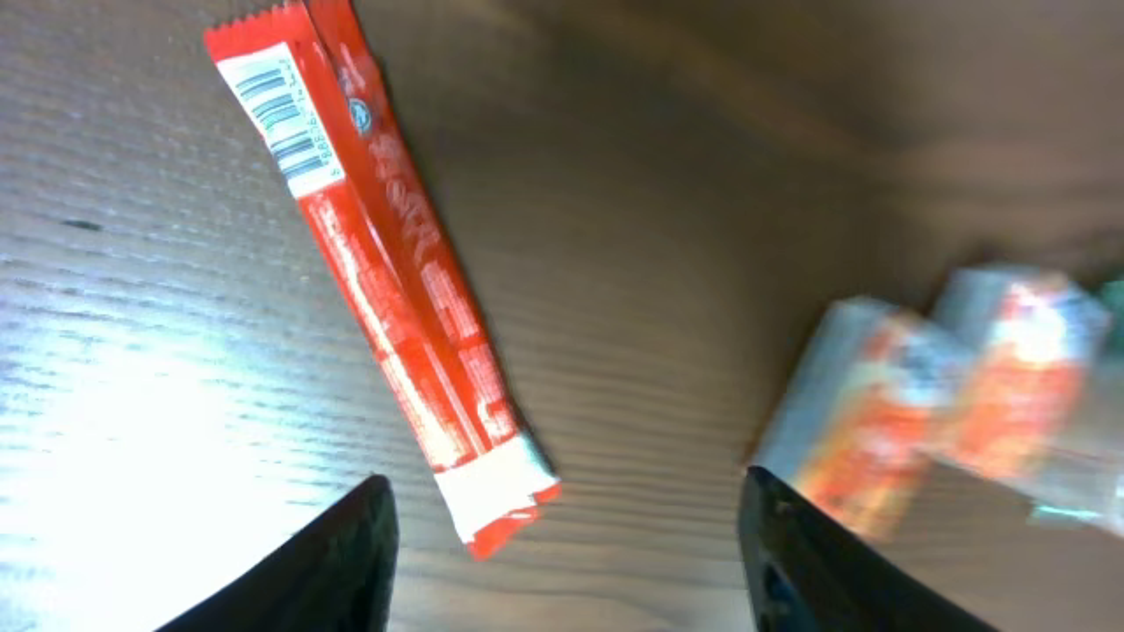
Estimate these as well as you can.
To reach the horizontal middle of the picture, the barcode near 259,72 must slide right.
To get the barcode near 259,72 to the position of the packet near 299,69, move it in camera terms 0.8 cm right, 0.2 cm up and 0.2 cm forward.
